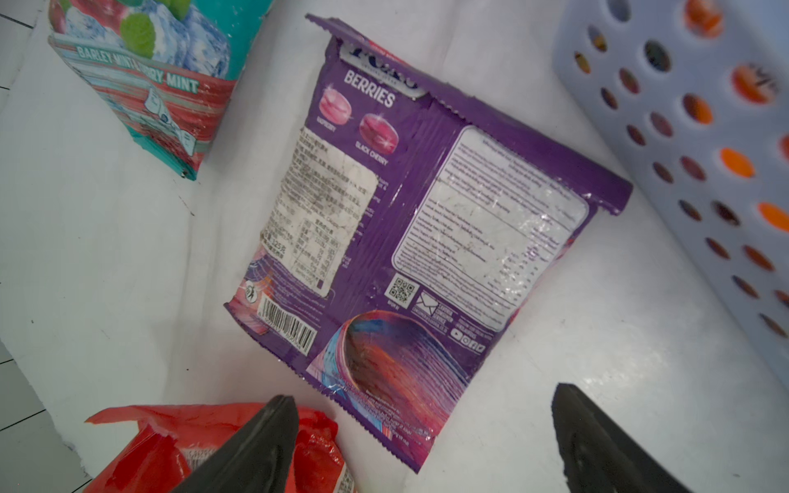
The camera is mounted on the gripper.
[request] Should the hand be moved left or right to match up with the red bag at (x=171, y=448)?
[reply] For the red bag at (x=171, y=448), it's left.
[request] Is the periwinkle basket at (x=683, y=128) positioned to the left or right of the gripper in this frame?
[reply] For the periwinkle basket at (x=683, y=128), it's right.
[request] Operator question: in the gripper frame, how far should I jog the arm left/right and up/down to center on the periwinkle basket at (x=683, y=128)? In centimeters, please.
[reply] Move the gripper 7.4 centimeters right and 8.1 centimeters up.
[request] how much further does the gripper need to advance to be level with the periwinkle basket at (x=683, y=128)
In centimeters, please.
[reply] Approx. 1.8 centimeters.
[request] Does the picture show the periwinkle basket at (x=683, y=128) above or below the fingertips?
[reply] In the picture, the periwinkle basket at (x=683, y=128) is above the fingertips.
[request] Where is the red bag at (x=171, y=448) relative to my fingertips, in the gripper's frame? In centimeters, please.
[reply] The fingertips will meet the red bag at (x=171, y=448) after a gripper-frame move of 12.1 centimeters left, 6.0 centimeters down and 2.0 centimeters forward.
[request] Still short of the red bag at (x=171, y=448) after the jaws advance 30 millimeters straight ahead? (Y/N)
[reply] N.
